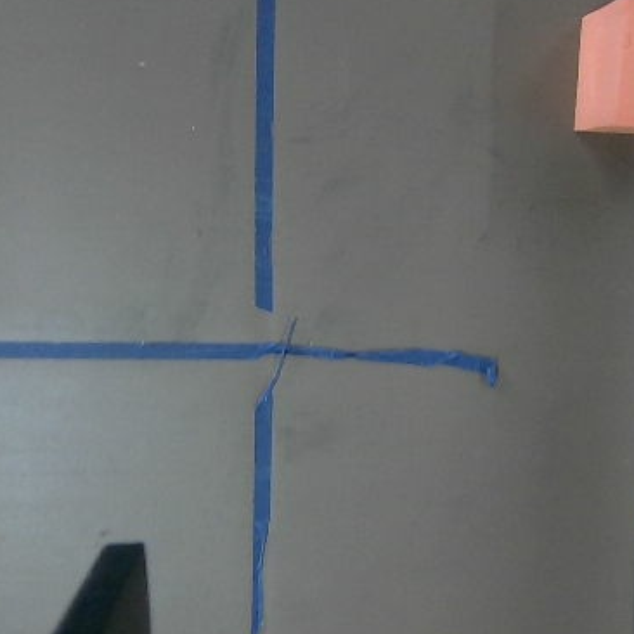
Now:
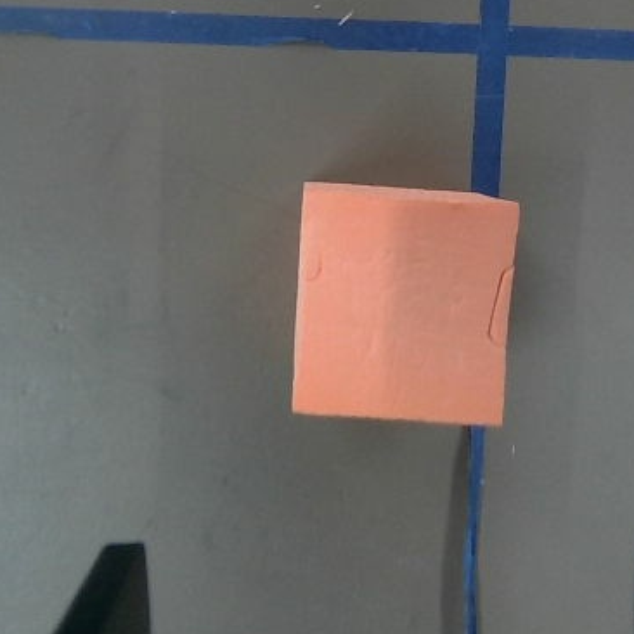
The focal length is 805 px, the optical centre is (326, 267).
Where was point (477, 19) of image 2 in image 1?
out of view
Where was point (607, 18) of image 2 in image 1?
out of view
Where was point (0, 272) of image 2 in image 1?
[396, 78]
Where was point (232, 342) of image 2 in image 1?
[537, 119]
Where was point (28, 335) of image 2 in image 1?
[411, 117]
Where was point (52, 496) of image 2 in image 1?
[423, 221]
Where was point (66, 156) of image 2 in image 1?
[438, 4]
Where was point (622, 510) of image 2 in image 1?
out of view
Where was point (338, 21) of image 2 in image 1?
out of view
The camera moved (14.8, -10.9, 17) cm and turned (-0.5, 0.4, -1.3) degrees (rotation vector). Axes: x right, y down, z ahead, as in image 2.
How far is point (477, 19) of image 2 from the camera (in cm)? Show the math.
Match in image 1: out of view, so can't triangulate
Depth by eye ≈ 26.7 cm
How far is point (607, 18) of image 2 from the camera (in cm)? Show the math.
Match in image 1: out of view, so can't triangulate
Depth by eye ≈ 26.7 cm
